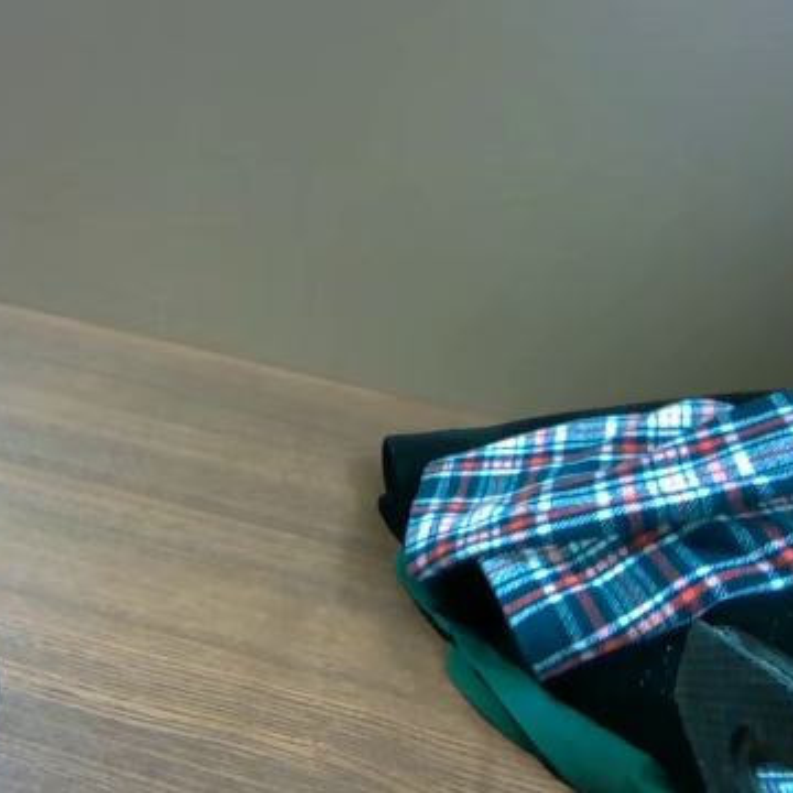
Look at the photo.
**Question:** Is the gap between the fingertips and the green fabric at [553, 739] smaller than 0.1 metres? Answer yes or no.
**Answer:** No

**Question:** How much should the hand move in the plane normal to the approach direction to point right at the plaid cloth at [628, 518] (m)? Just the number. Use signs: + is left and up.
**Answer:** -0.122, -0.112

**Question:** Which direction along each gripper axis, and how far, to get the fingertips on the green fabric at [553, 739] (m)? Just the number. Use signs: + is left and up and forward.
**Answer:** -0.085, -0.190, 0.145

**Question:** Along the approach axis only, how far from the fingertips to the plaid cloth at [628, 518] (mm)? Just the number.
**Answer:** 197

